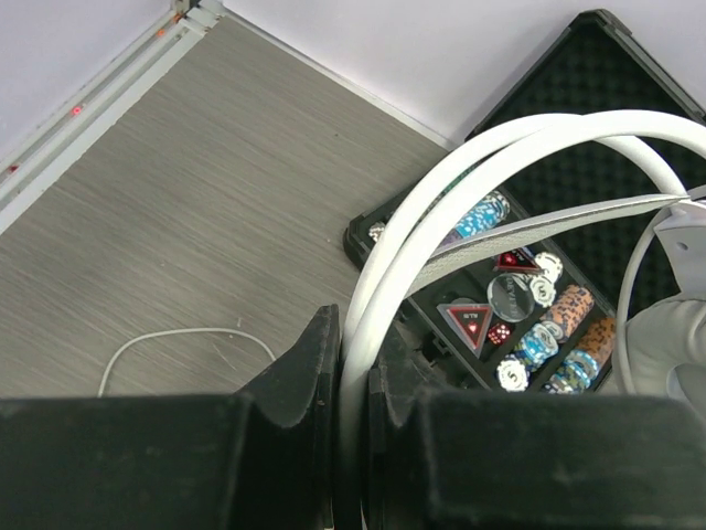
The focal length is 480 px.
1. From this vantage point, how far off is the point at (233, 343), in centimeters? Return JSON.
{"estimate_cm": 49}
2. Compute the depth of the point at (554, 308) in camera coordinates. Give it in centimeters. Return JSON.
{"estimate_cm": 56}
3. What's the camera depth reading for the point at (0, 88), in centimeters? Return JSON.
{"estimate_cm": 49}
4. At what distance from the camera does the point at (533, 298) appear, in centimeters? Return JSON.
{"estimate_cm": 56}
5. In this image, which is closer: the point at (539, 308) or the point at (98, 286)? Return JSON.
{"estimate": "point at (98, 286)"}
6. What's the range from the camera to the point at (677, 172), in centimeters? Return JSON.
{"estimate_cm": 50}
